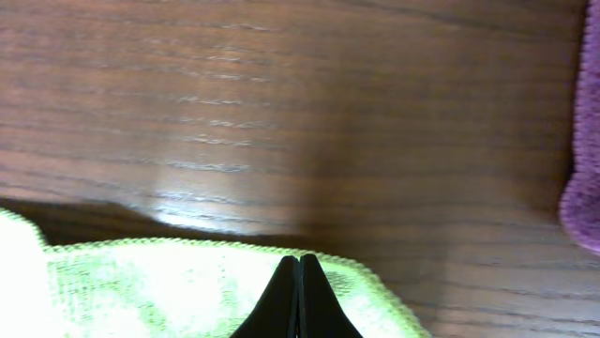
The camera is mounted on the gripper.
<question>What's the depth of pixel (466, 96) in this frame? In cm, please.</question>
<answer>Roughly 10.4 cm.</answer>
<question>Along the viewing direction, how far away is pixel (430, 310)? In cm, please.</question>
<answer>Roughly 11.3 cm.</answer>
<question>Is pixel (321, 319) or pixel (338, 177) the nearer one?</question>
<answer>Pixel (321, 319).</answer>
<question>For this image, determine the depth of pixel (99, 13). In cm, please.</question>
<answer>Roughly 10.5 cm.</answer>
<question>How far off is pixel (482, 142) from whoever took this picture? In cm, please.</question>
<answer>Roughly 10.6 cm.</answer>
<question>If I'm looking through this camera, how far away is pixel (193, 229)? In cm, please.</question>
<answer>Roughly 11.2 cm.</answer>
<question>Pixel (99, 13) is how far from pixel (482, 142)? In cm, please.</question>
<answer>Roughly 14.1 cm.</answer>
